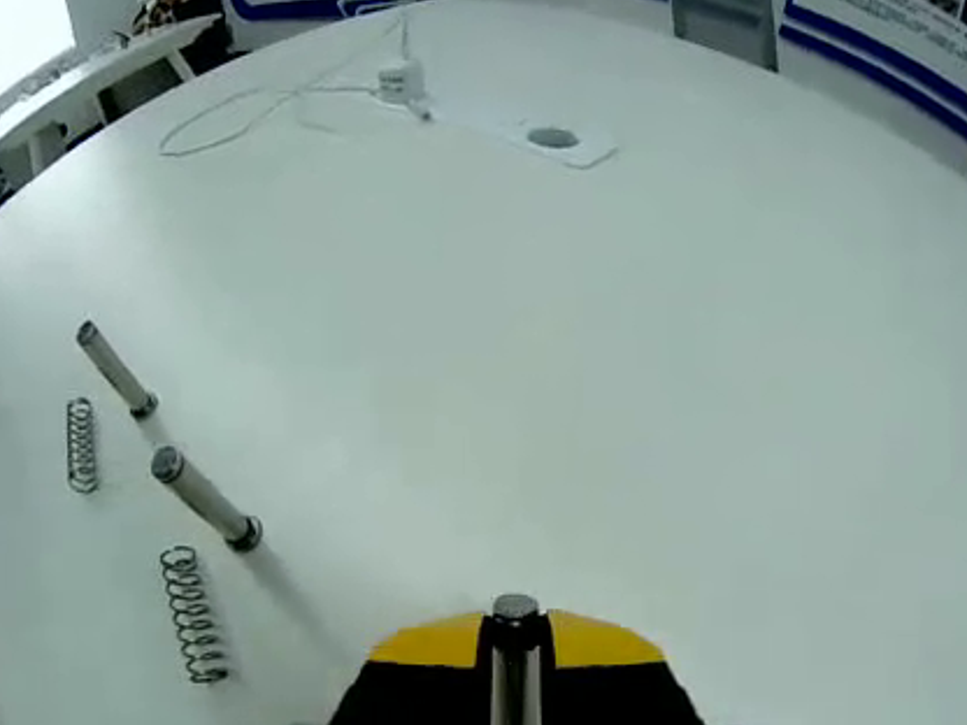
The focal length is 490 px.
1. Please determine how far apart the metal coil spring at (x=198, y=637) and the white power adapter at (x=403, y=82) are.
approx 44.1 centimeters
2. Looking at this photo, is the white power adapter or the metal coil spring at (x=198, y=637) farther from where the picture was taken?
The more distant is the white power adapter.
